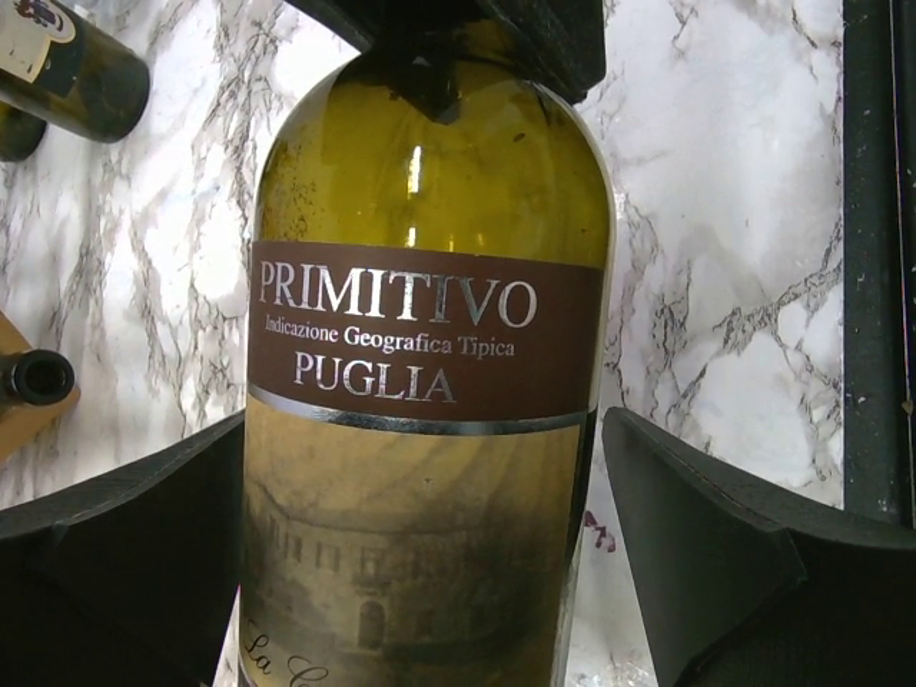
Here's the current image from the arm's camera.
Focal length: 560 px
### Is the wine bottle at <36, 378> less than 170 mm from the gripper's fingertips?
No

